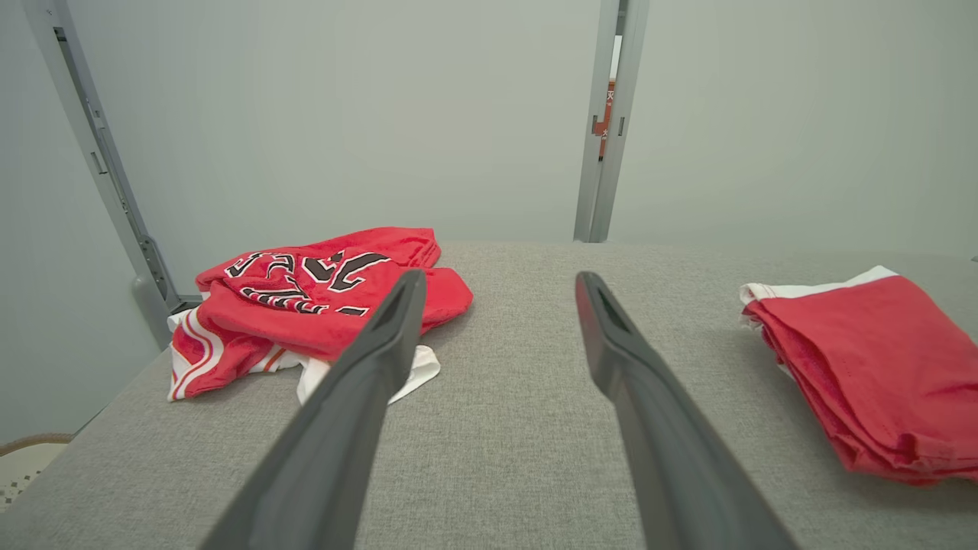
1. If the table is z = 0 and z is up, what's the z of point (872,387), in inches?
1.8 inches
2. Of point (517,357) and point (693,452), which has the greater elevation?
Point (693,452)
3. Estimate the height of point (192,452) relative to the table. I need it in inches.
0.0 inches
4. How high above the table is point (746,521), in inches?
6.4 inches
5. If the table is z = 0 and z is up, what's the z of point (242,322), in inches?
1.6 inches
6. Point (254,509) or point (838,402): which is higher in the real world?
Point (254,509)
